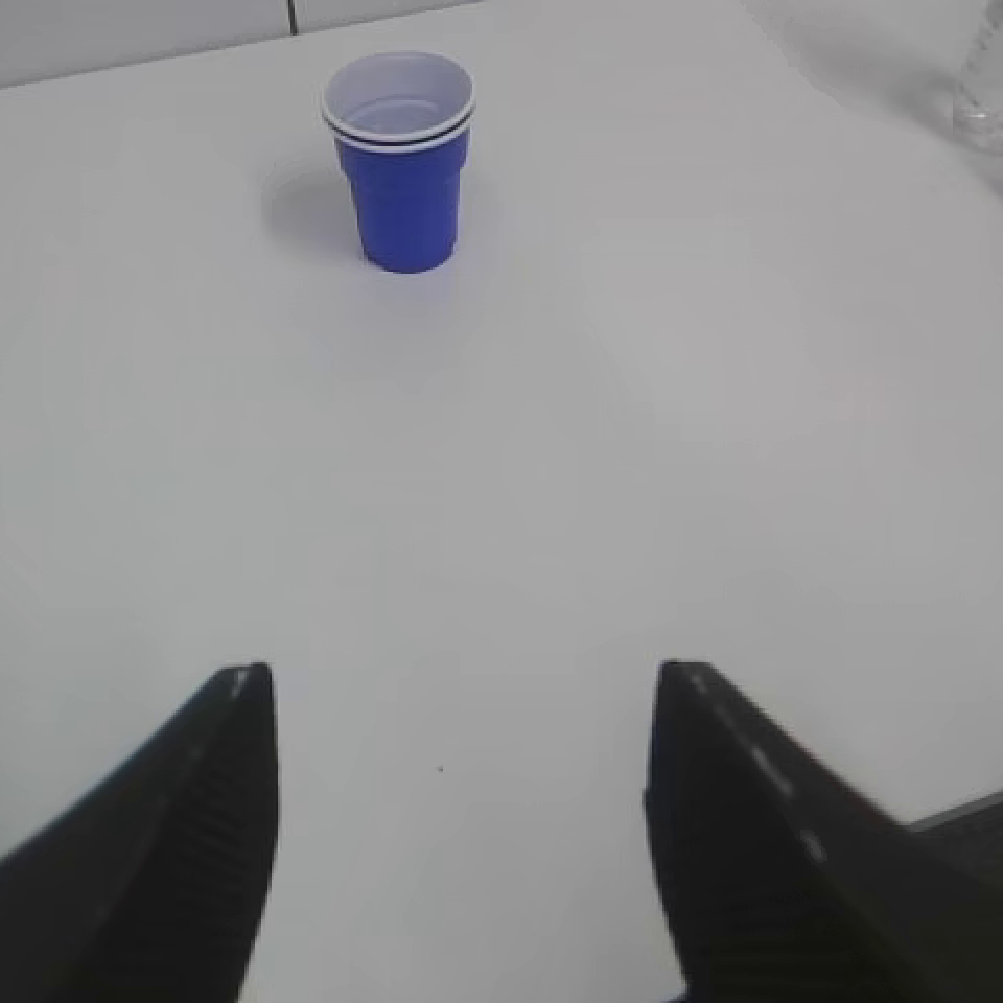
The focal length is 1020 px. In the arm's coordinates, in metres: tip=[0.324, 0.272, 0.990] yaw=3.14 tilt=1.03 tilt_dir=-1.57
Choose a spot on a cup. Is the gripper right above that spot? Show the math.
Cup: pixel (398, 109)
Spot straight below the gripper: below the image
Offset right in the image ≈ -0.030 m
Offset up in the image ≈ 0.403 m
Image right, in the arm's axes = (cos(yaw), sin(yaw)) = (cos(3.14), sin(3.14)) = (-1.000, 0.002)
Image up, in the arm's axes = (-sin(yaw), cos(yaw)) = (-0.002, -1.000)
Move = offset right × image right + offset up × image up = -0.030 × (-1.000, 0.002) + 0.403 × (-0.002, -1.000) = (0.029, -0.403) m
Goal = tip + move = (0.324, 0.272) + (0.029, -0.403) = (0.353, -0.131) m
Distance to move = √(0.029² + (-0.403)²) = 0.404 m
Lined up (within 0.02 m)? 0.404 ≥ 0.02, so no
